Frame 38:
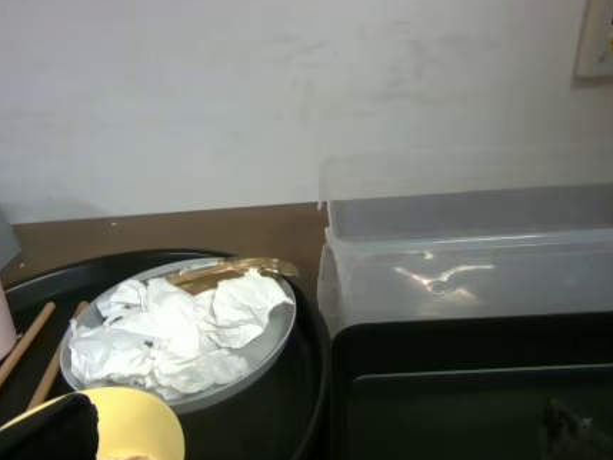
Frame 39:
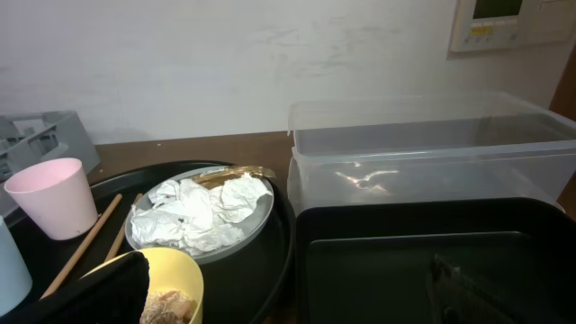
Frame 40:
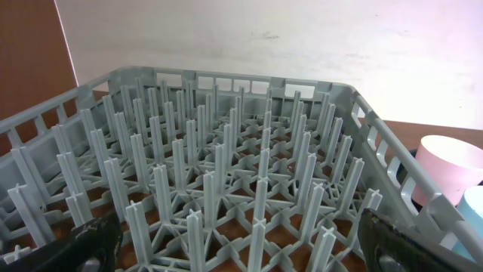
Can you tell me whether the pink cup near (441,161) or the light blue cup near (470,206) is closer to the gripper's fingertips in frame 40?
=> The light blue cup
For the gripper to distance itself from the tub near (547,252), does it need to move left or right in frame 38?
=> Left
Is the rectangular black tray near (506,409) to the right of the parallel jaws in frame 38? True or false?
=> True
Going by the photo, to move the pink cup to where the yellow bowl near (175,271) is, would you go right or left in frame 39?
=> Right
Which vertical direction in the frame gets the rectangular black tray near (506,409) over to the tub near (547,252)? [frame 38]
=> Up
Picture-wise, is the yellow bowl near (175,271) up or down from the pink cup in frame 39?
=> Down
